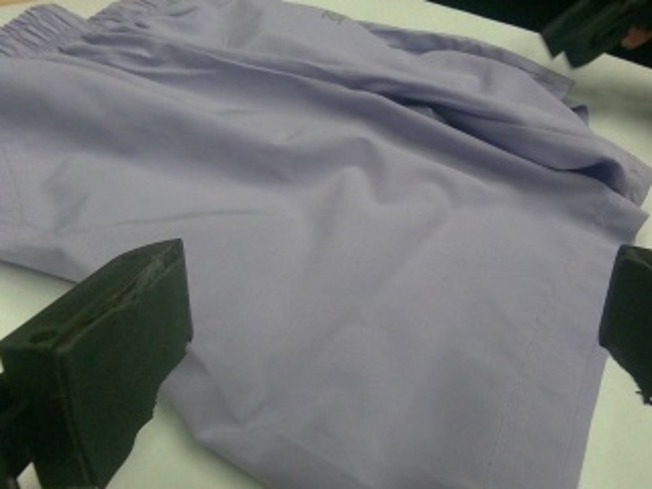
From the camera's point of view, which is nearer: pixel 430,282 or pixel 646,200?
For pixel 430,282 versus pixel 646,200, closer to the camera is pixel 430,282.
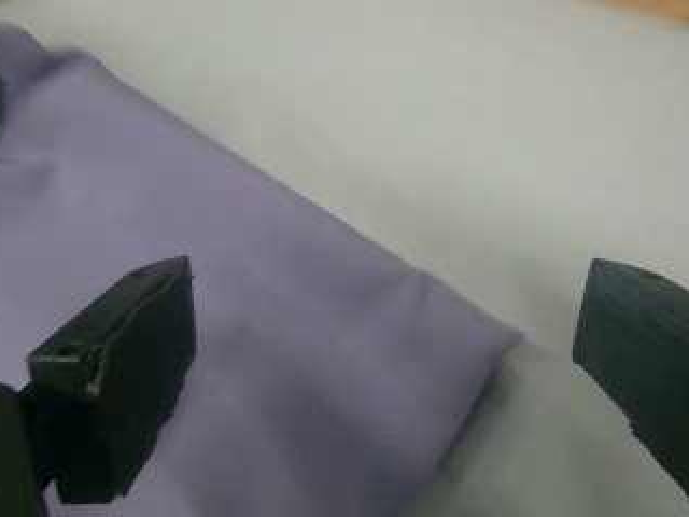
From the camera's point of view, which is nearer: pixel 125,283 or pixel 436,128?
For pixel 125,283 versus pixel 436,128, closer to the camera is pixel 125,283.
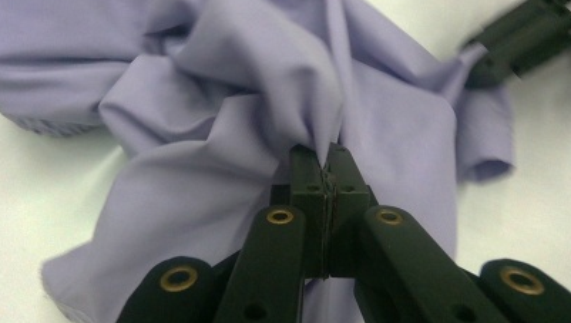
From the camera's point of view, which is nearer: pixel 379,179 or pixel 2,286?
For pixel 379,179 versus pixel 2,286, closer to the camera is pixel 379,179.
